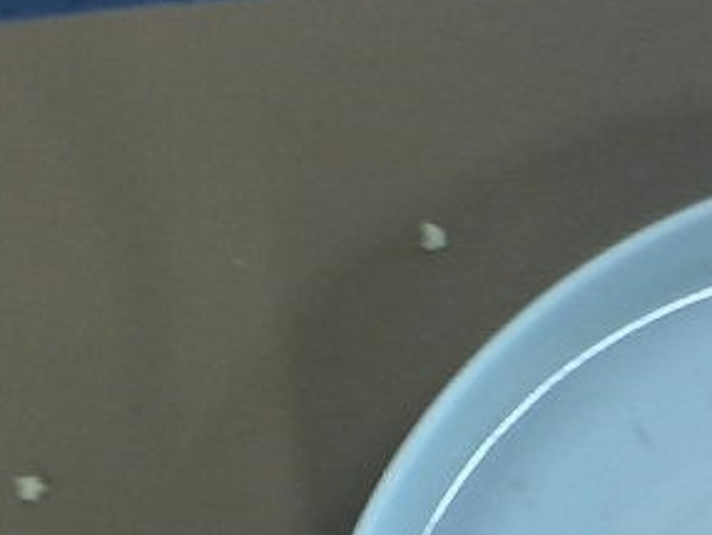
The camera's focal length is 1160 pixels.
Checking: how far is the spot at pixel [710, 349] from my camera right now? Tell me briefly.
It's 164 mm away.

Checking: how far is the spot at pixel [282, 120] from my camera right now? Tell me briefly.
It's 163 mm away.

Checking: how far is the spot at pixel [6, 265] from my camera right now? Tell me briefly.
It's 157 mm away.

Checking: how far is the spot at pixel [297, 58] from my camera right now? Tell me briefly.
It's 163 mm away.

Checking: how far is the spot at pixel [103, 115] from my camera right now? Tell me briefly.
It's 158 mm away.

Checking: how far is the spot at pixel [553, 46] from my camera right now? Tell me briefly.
It's 169 mm away.

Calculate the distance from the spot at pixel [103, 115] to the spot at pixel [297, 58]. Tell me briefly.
Estimated: 28 mm.

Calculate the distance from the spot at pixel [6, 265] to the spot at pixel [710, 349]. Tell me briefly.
Approximately 97 mm.

